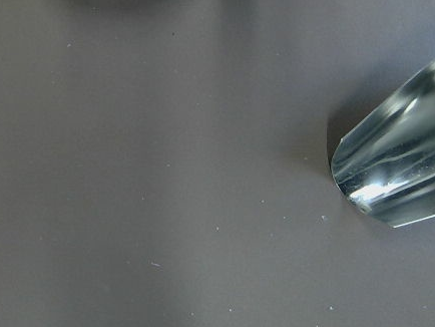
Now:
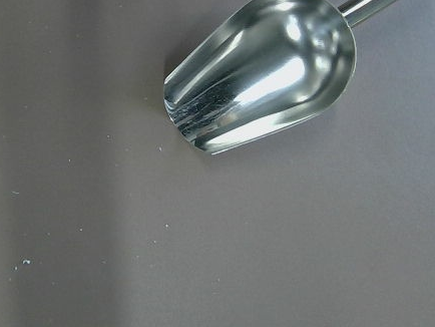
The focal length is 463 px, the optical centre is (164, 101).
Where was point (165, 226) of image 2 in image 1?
[329, 308]
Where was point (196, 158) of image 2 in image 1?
[366, 229]
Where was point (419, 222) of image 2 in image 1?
out of view
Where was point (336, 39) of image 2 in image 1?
out of view
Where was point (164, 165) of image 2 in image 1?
[328, 236]
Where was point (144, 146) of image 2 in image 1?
[304, 214]
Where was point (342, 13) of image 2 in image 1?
out of view
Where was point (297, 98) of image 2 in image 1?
out of view
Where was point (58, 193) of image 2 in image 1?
[204, 266]
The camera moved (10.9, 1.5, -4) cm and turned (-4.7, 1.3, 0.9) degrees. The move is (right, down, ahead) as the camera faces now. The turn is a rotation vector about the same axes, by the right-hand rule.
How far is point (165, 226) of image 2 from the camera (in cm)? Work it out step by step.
Match in image 1: (329, 308)
Lens distortion: small
Corrected for the turn = (329, 308) rotated by (4.7, -1.3, -0.9) degrees = (315, 260)
Parallax in x = 315 − 165 = 150 px
Pixels from centre = 315 − 164 = 151 px
Depth = (focal length × move right − pixels from centre × move ahead) ÷ parallax = (463 × 10.9 − 151 × (-4)) ÷ 150 = (5046.7 − (-604)) ÷ 150 = 5650.7 ÷ 150 = 37.7 cm
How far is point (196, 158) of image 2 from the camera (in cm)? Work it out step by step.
Match in image 1: (366, 229)
Lens distortion: small
Corrected for the turn = (366, 229) rotated by (4.7, -1.3, -0.9) degrees = (352, 185)
Parallax in x = 352 − 196 = 156 px
Pixels from centre = 352 − 164 = 188 px
Depth = (focal length × move right − pixels from centre × move ahead) ÷ parallax = (463 × 10.9 − 188 × (-4)) ÷ 156 = (5046.7 − (-752)) ÷ 156 = 5798.7 ÷ 156 = 37.2 cm
